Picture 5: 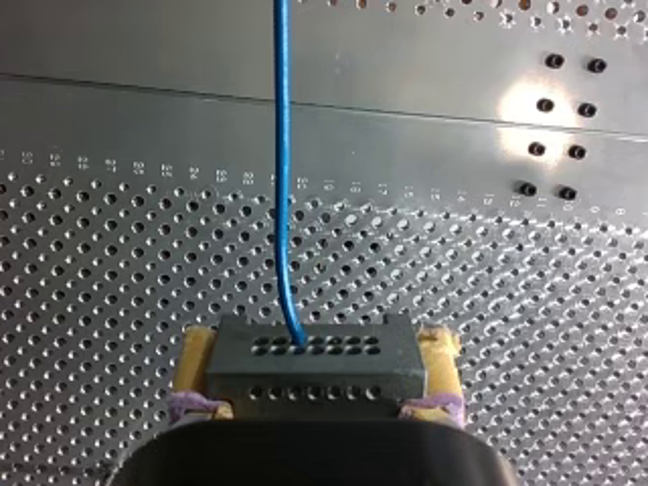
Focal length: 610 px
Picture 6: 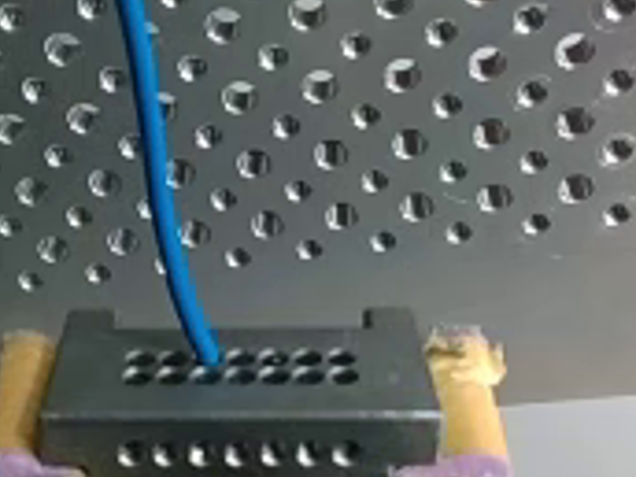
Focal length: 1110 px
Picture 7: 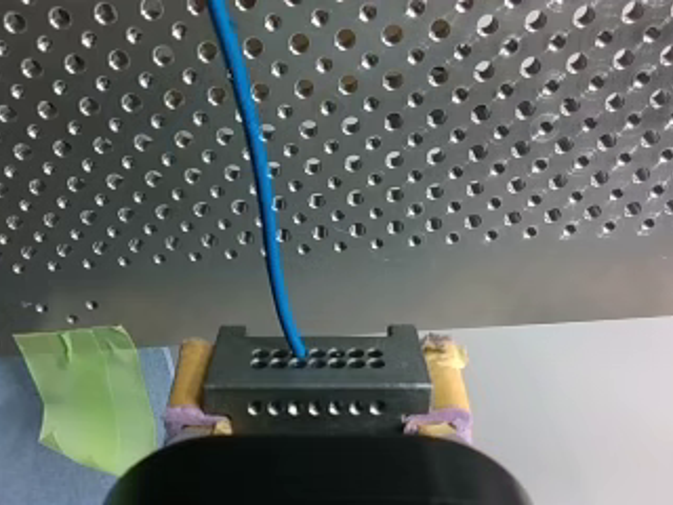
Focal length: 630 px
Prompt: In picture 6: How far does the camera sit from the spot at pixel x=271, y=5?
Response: 10.1 inches

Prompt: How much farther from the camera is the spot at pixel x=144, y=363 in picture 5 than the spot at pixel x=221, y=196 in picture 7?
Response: 6.7 inches

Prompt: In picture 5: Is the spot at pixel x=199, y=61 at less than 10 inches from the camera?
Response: no

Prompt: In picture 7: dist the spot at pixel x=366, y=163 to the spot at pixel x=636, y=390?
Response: 10.1 inches

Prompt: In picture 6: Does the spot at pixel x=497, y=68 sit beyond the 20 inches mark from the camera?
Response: no

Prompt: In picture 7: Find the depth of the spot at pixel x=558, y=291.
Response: 14.3 inches

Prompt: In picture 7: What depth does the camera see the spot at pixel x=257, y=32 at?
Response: 10.7 inches

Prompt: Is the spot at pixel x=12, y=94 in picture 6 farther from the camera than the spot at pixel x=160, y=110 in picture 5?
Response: no

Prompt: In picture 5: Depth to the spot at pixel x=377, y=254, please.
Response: 18.7 inches

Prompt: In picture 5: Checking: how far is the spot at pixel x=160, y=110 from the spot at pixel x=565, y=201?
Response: 12.1 inches

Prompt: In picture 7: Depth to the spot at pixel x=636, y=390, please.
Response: 16.8 inches

